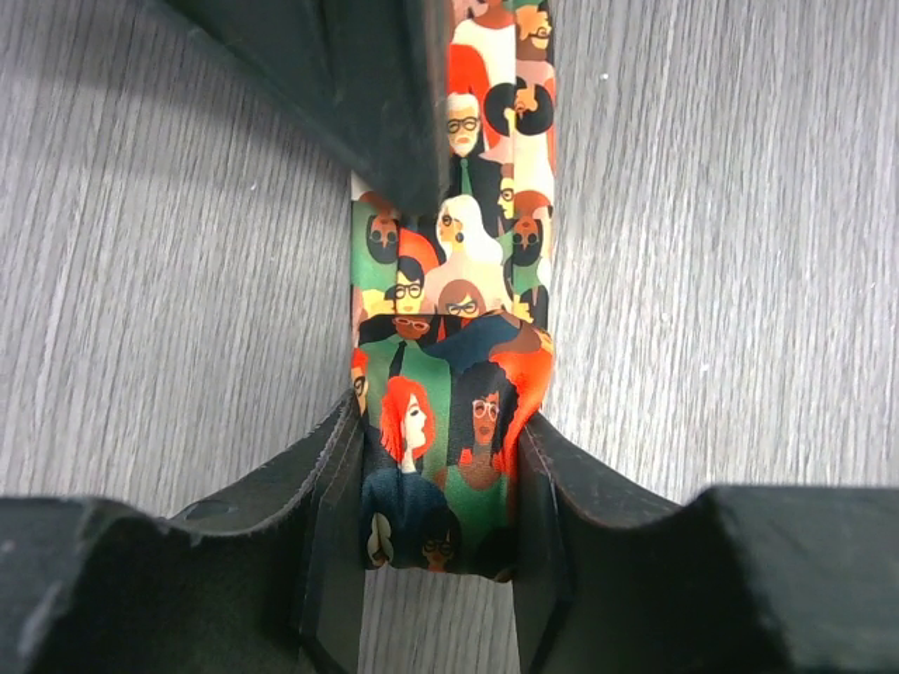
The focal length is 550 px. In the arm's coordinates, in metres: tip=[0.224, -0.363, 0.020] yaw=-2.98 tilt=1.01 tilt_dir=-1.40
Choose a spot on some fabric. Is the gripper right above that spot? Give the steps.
Fabric: at (451, 368)
Where the gripper would land: (438, 407)
Error right in the image: about 0.004 m
Error up in the image: about 0.007 m
Image right, in the arm's axes = (cos(yaw), sin(yaw)) = (cos(-2.98), sin(-2.98)) = (-0.987, -0.161)
Image up, in the arm's axes = (-sin(yaw), cos(yaw)) = (0.161, -0.987)
Move = error right * image right + error up * image up = 0.004 * (-0.987, -0.161) + 0.007 * (0.161, -0.987) = (-0.003, -0.008) m
New position = tip + move = (0.224, -0.363) + (-0.003, -0.008) = (0.221, -0.371) m
Distance to move = sqrt((-0.003)^2 + (-0.008)^2) = 0.009 m
Lined up (within 0.02 m)? 0.009 < 0.02, so yes
